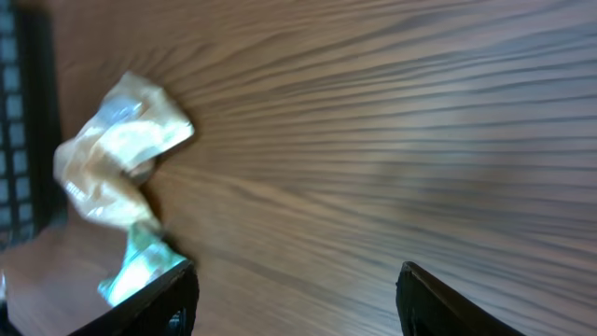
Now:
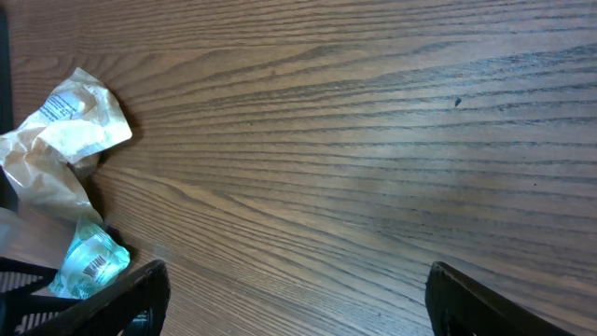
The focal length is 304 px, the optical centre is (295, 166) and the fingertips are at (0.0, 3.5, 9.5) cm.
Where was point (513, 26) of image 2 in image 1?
out of view
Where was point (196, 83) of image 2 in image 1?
[257, 71]
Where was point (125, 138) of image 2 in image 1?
[184, 137]
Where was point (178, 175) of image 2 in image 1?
[241, 172]
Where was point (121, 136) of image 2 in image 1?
[181, 136]
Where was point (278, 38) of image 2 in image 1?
[355, 12]
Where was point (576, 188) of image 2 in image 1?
out of view
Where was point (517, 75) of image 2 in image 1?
out of view
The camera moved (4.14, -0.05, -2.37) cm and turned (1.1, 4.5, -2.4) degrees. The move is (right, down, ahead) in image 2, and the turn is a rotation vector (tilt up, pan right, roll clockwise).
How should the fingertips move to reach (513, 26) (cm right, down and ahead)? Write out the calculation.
In image 1: out of view, so can't triangulate
Estimated depth ≈ 15.5 cm
Right of the camera ≈ 11.3 cm
Down from the camera ≈ -7.2 cm
Offset = (right, down, depth) - fingertips = (11.3, -7.2, 15.5) - (0.0, 3.5, 9.5) = (11.3, -10.7, 6.0) cm
Between the fingers? no
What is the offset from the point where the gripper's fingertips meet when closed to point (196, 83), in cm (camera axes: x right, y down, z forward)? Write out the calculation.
In image 1: (257, 71)
Lens distortion: small
With the camera's turn undone = (257, 71) rotated by (-1.1, -4.5, 2.4) degrees = (237, 74)
Disparity in x = 237 - 196 = 41 px
Pixels from centre = 237 - 295 = -58 px
Depth = (focal length × move right - pixels from centre × move ahead) / disparity = (304 × 4.14 - (-58) × (-2.37)) / 41 = (1258.56 - 137.46) / 41 = 1121.1 / 41 = 27.3 cm
Right of the camera = (x - centre x) × depth / focal length = (196 - 295) × 27.3 / 304 = -8.9 cm
Down from the camera = (y - centre y) × depth / focal length = (83 - 166) × 27.3 / 304 = -7.5 cm
Offset = (right, down, depth) - fingertips = (-8.9, -7.5, 27.3) - (0.0, 3.5, 9.5) = (-8.9, -11.0, 17.8) cm
Between the fingers? no
